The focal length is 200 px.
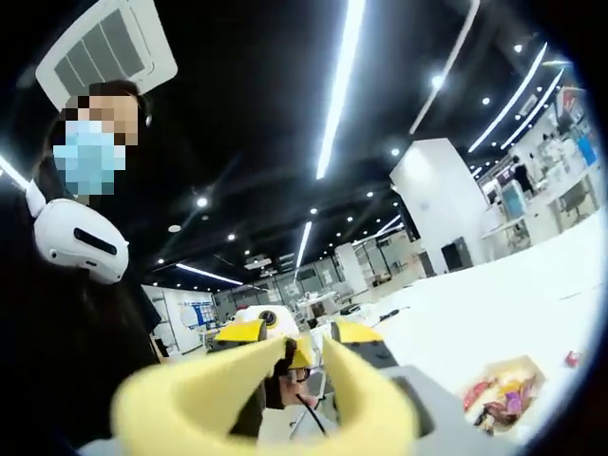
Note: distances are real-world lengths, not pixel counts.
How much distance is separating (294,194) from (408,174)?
202.3 cm

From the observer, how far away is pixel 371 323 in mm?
1054

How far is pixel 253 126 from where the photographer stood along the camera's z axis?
6.271 feet

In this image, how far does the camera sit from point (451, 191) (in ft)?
7.486

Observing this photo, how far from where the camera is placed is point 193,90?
127.0 centimetres

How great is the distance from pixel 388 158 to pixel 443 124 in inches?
52.43

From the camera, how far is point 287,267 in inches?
184.95

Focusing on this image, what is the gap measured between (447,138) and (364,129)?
7.084 feet

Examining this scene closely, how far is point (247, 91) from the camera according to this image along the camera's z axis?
4.935ft

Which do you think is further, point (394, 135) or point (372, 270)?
point (372, 270)

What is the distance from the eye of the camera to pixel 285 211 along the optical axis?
352.6cm

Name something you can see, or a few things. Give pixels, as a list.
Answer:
- headset (71, 242)

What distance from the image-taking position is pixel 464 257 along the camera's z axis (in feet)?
6.554

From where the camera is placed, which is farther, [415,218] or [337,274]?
[337,274]

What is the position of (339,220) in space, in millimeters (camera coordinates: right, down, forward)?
(936, -248, 4536)

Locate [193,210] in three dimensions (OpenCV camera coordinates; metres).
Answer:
(-1.624, -0.326, 2.747)

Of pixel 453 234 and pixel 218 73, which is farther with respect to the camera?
pixel 453 234

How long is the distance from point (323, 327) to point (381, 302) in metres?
0.533
